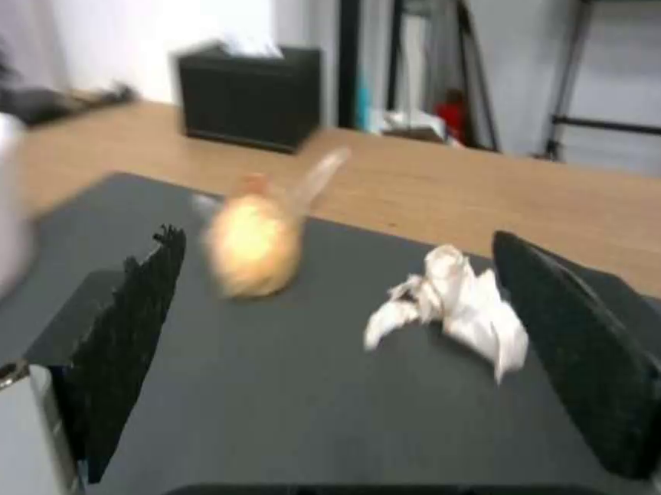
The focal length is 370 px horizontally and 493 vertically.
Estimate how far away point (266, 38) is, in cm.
64.9
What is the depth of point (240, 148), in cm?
58.6
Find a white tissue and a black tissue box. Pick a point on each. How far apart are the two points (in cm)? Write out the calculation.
White tissue: pixel (456, 297), depth ≈ 27.1 cm
Black tissue box: pixel (247, 101), depth ≈ 56.1 cm
Offset across the image ≈ 27.7 cm
Depth offset = 56.1 - 27.1 = 29.0 cm
Straight-line distance = √(offset across the image² + depth offset²) = √(27.7² + 29.0²) = 40.1 cm
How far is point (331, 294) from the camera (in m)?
0.327
